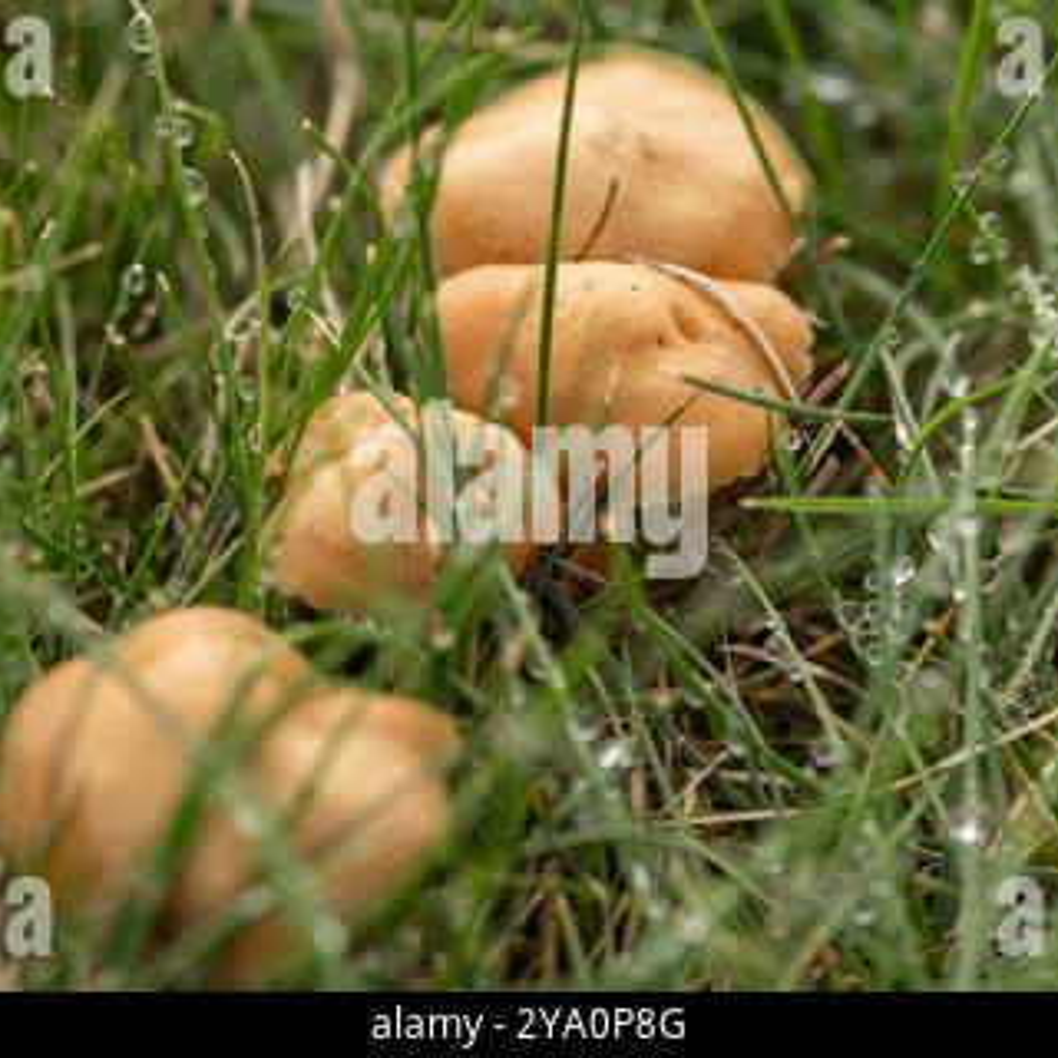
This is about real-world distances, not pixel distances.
Give an estimate of the distance between the point at (765, 798) and the point at (613, 378).
Approximately 4.7cm
From the camera, how far is the mushroom cluster at (610, 365)?
Approximately 28.7cm
How far into the scene is the point at (583, 616), counting from the camera?
Approximately 29.1cm
Need depth of the point at (173, 891) from the camera.
Approximately 23.5cm
Report the point-to-point distance between the mushroom cluster at (610, 365) and the point at (583, 616).
Approximately 2.7cm
Estimate depth: the point at (765, 798).
Approximately 28.0cm
Given 67cm, is the point at (613, 378) nearer the camera than that? Answer yes or no.
Yes
